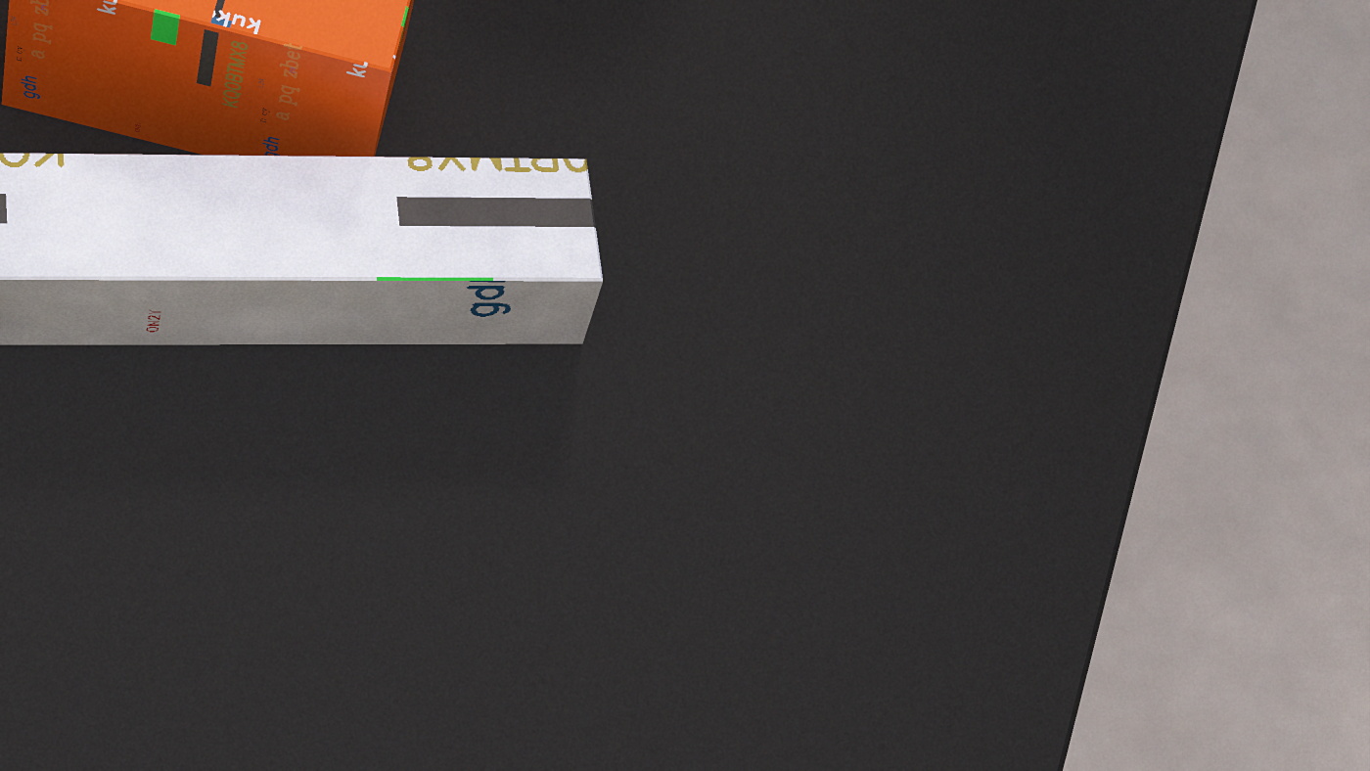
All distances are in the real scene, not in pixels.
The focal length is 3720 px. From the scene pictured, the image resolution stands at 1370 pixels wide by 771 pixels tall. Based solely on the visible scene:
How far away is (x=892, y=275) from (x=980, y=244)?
0.114 feet

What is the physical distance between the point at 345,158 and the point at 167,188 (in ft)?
0.189

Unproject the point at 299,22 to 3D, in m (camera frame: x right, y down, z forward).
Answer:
(-0.119, -0.113, 1.153)

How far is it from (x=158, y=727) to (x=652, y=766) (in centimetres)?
14.8

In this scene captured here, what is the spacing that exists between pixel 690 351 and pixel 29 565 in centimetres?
22.6

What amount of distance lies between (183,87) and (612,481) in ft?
0.604

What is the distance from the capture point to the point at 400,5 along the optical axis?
3.821 feet

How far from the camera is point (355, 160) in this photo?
1167mm

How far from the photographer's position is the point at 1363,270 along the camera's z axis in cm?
206.5

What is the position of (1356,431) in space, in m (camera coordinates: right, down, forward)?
(0.362, 0.025, 2.006)

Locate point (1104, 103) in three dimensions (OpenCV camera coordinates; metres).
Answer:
(0.145, -0.098, 1.290)

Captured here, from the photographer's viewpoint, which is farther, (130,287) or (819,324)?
(819,324)

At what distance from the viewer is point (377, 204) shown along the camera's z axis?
1160 mm

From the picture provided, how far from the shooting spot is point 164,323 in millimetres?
1152

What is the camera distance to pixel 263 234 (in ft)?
3.759

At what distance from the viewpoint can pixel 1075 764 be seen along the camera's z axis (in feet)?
6.112

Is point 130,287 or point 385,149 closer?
point 130,287

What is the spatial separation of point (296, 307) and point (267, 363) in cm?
2.4

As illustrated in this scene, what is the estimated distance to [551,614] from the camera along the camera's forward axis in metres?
1.140

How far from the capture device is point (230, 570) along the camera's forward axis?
1126 mm
